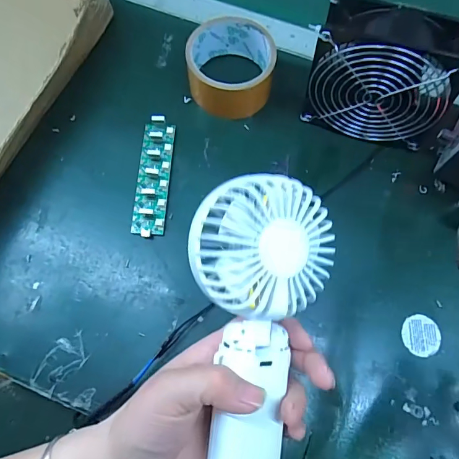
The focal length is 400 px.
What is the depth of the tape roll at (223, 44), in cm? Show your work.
Edges: (230, 16), (230, 119)
True size ≈ 10.5 cm
Size in pixels = 119 - 16 = 103 px
Depth = focal length × true size / size in pixels = 400 × 10.5 / 103 = 40.8 cm
